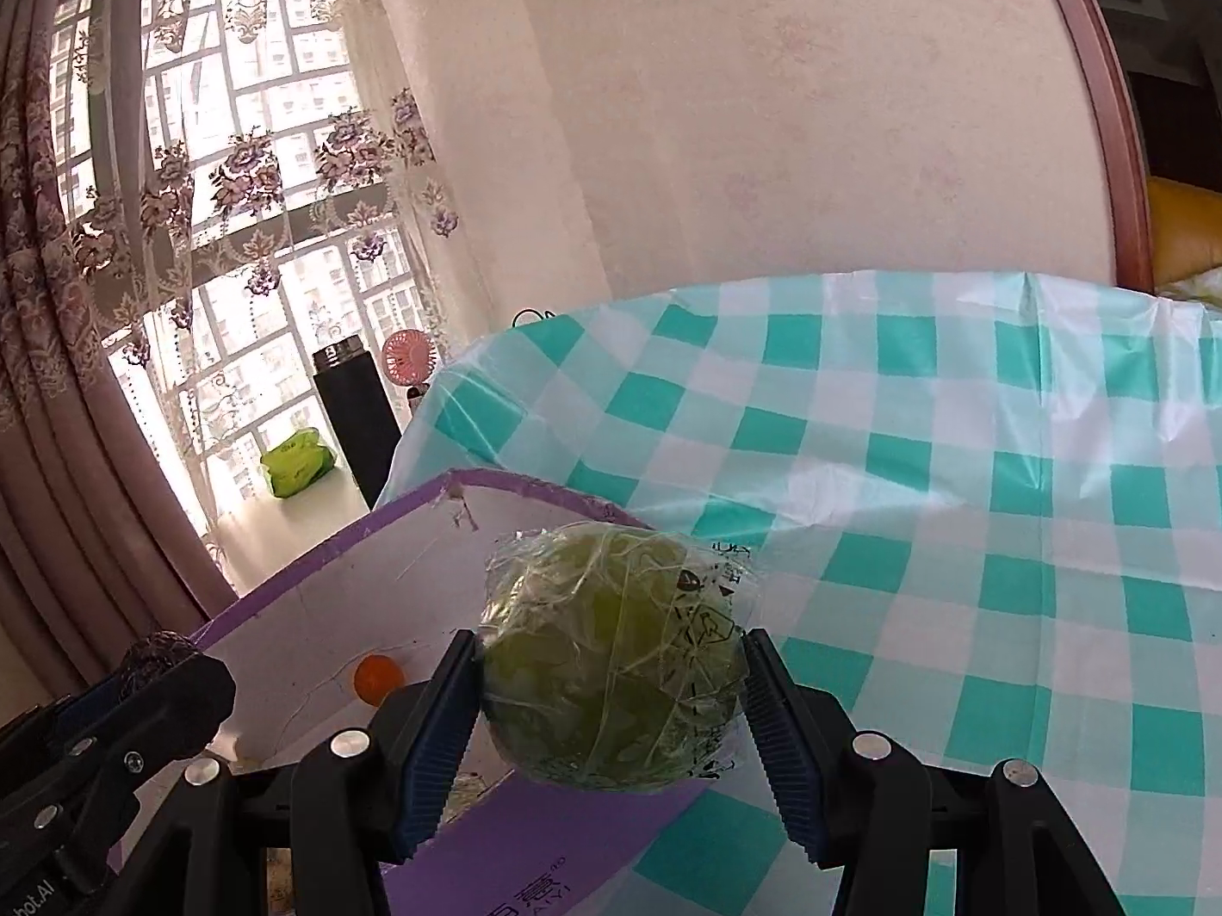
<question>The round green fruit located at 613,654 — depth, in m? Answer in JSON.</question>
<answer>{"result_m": 0.092}</answer>
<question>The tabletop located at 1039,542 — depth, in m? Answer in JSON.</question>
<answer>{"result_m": 0.299}</answer>
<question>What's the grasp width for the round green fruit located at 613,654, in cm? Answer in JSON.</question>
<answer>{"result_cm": 5.2}</answer>
